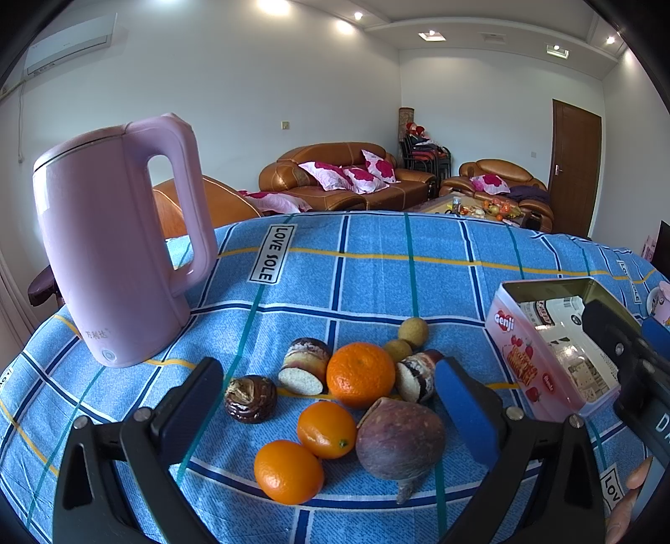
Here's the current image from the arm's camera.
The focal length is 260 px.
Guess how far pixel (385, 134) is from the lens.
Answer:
3.42 m
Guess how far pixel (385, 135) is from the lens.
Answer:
3.41 m
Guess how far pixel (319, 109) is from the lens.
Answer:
2.43 m
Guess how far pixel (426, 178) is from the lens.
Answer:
2.95 m
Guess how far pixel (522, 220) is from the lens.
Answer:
1.55 m
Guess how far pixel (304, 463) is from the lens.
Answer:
0.11 m
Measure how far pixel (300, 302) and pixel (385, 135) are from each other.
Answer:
4.06 m
